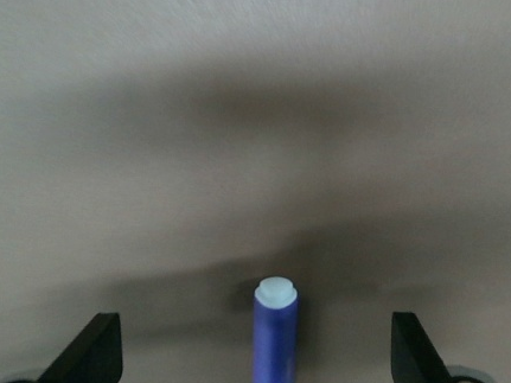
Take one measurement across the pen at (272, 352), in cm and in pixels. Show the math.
Physical span: about 1.6 cm
Opposite edges: (253, 352), (295, 354)
Apparent span = sqrt((295 - 253)^2 + (354 - 352)^2) = 42 px
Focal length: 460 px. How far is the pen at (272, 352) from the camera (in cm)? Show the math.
Distance = focal length * physical span / apparent span = 460 * 1.6 / 42 = 17.5 cm
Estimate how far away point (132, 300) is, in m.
0.17
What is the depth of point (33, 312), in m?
0.17
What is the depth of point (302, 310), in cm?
17.7
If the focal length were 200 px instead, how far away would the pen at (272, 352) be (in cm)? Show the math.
Distance = focal length * physical span / apparent span = 200 * 1.6 / 42 = 7.6 cm
